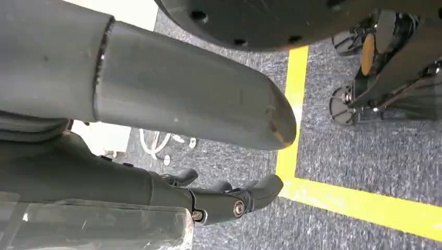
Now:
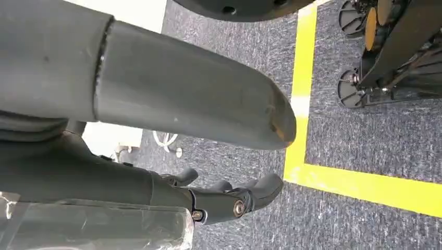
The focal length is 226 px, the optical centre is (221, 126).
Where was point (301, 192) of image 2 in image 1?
[291, 207]
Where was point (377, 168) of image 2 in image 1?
[365, 186]
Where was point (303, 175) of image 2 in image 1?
[293, 190]
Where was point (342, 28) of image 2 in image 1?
[334, 46]
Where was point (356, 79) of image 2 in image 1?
[348, 98]
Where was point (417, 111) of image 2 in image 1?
[405, 131]
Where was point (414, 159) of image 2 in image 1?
[402, 178]
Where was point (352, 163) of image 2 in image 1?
[342, 179]
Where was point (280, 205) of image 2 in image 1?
[269, 219]
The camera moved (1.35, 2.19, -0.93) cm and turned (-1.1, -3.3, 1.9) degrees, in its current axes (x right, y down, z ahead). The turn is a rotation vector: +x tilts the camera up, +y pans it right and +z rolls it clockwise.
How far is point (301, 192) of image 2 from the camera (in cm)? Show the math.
Same point in image 1: (291, 207)
Lens distortion: small
Without the rotation = (291, 207) rotated by (1.1, 3.3, -1.9) degrees = (308, 201)
Parallax in y = 201 - 192 = 9 px, too small to triangulate
Estimated depth ≈ 65.0 cm
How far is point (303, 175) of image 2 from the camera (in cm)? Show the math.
Same point in image 1: (293, 190)
Lens distortion: small
Without the rotation = (293, 190) rotated by (1.1, 3.3, -1.9) degrees = (309, 184)
Parallax in y = 184 - 175 = 9 px, too small to triangulate
Estimated depth ≈ 65.5 cm
